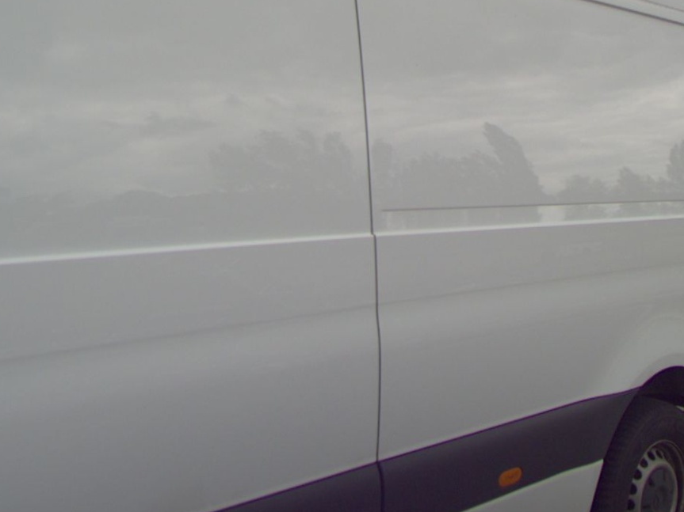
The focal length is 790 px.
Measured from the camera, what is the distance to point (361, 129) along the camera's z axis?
193 centimetres

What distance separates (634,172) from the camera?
2.84 metres

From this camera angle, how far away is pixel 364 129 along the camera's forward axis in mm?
2005

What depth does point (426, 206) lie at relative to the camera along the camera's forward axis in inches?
87.1

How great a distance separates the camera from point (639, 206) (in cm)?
283

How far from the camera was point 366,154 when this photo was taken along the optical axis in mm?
1999

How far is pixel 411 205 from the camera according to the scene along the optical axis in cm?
218
